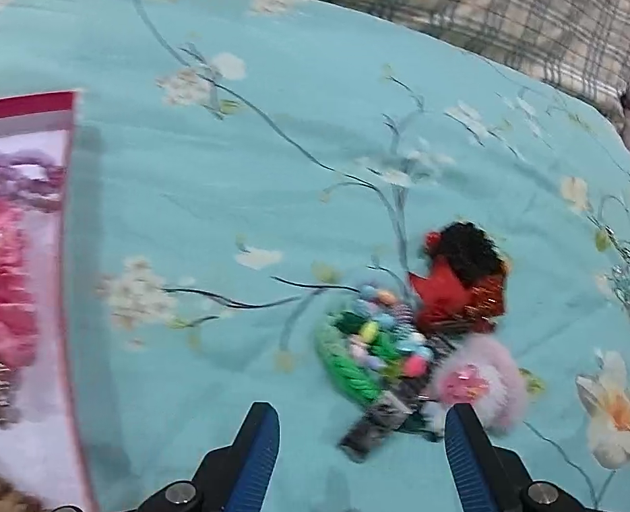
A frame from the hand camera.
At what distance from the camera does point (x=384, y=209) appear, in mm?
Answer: around 287 millimeters
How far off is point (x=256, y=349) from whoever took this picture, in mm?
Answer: around 212 millimeters
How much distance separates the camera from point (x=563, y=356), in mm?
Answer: around 239 millimeters
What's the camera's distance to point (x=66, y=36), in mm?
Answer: around 262 millimeters
